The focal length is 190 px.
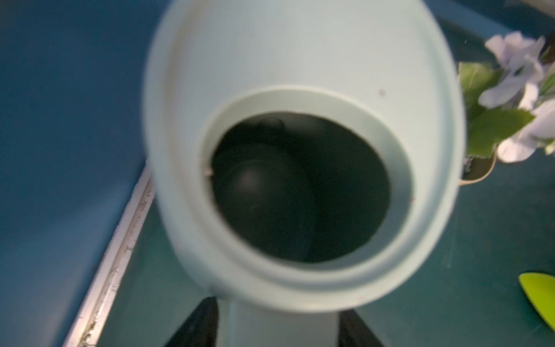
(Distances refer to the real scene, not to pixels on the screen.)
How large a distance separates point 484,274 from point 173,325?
0.351 meters

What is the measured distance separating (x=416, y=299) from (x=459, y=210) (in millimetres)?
120

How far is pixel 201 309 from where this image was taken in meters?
0.082

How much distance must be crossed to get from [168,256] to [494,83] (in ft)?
0.961

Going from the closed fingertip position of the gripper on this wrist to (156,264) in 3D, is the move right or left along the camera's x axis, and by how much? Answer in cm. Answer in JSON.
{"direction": "left", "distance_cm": 11.0}

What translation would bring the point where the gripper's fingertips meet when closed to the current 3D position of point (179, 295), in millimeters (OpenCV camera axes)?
(-88, 47, 85)

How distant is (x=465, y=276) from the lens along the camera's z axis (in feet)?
0.752

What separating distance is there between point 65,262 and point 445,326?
38.4 cm

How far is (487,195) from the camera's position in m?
0.256

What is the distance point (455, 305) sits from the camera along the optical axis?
22.1cm

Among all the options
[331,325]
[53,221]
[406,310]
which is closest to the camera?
[331,325]

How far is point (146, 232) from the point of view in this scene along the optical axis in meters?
0.185

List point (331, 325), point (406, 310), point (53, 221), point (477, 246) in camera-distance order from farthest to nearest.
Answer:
point (477, 246) → point (406, 310) → point (53, 221) → point (331, 325)

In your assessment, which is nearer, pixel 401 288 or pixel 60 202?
pixel 60 202

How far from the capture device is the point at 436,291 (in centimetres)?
22.0

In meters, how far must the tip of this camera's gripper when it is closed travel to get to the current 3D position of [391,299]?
0.184

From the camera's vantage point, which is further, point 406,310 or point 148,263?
point 406,310

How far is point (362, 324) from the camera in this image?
2.78 inches

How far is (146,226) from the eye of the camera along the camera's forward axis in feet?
0.610

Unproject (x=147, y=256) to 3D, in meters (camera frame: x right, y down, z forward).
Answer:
(-0.119, 0.064, 0.181)

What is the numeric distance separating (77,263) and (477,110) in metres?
0.347

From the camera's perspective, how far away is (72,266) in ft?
0.556

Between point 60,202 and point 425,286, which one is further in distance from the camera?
point 425,286

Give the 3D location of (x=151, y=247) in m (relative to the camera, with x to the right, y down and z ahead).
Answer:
(-0.116, 0.057, 0.183)

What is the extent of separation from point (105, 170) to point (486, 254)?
1.440 ft

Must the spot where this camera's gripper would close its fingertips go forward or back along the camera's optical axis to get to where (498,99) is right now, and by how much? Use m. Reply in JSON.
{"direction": "forward", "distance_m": 0.033}

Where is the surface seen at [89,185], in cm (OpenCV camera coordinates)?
(-17.3, 0.2, 18.1)
